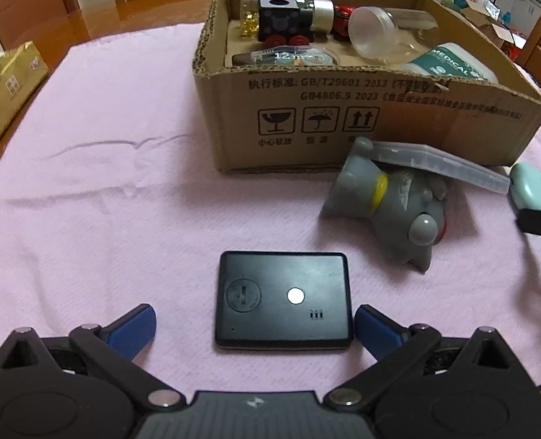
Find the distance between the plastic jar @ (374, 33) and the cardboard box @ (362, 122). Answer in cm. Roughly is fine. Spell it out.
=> Fourteen centimetres.
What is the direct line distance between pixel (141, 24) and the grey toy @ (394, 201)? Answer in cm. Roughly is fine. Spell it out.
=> Forty-one centimetres.
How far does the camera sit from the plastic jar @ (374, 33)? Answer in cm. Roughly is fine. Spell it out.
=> Twenty-three centimetres.
